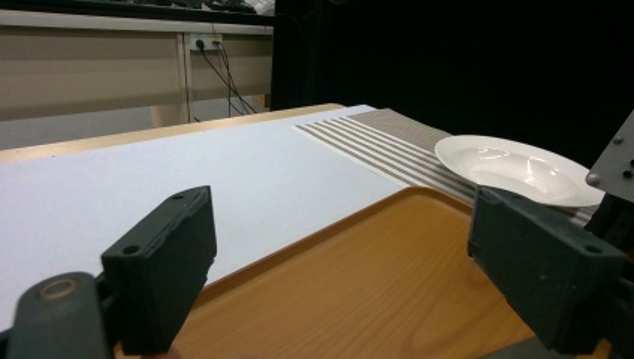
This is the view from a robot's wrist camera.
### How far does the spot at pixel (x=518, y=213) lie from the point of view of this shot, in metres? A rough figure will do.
It's 0.08 metres away.

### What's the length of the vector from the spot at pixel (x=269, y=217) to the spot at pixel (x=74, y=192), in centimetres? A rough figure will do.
Around 21 centimetres, point to point.

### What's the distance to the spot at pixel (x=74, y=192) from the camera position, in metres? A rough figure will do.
Roughly 0.34 metres from the viewpoint.

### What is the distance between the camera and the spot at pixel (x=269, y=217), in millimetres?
Somewhere near 340 millimetres.

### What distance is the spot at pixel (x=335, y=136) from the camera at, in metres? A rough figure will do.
Maybe 0.57 metres.

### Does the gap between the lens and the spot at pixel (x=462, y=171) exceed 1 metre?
No.

